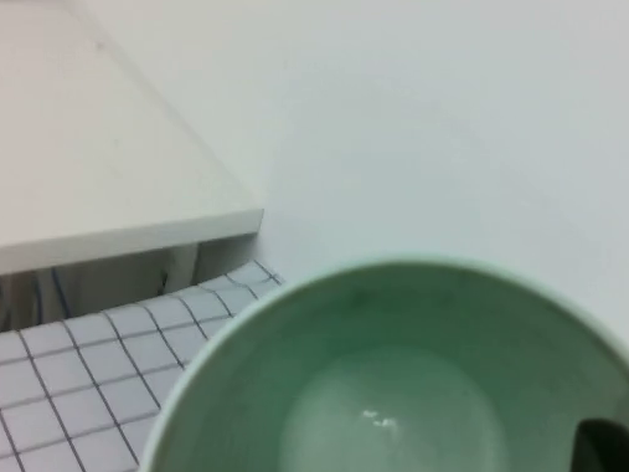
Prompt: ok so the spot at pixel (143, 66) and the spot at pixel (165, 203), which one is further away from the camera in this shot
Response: spot at pixel (143, 66)

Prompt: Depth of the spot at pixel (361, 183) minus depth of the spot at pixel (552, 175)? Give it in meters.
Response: 0.15

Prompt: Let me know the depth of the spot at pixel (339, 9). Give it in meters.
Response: 0.62

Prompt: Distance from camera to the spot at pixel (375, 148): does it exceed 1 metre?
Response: no

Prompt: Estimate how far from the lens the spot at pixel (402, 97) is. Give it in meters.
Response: 0.58

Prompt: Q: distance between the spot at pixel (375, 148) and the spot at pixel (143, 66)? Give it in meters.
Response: 0.42

